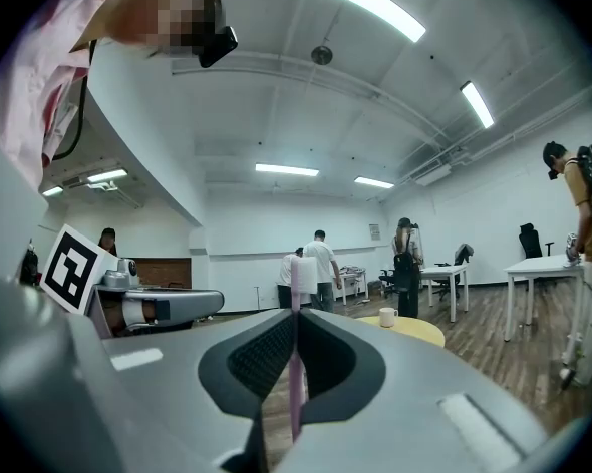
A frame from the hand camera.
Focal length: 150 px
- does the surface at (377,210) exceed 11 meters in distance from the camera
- No
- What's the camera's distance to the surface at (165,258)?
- 2.94 meters
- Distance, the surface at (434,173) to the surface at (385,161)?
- 1.23 meters
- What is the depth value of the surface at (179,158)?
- 1.78 meters
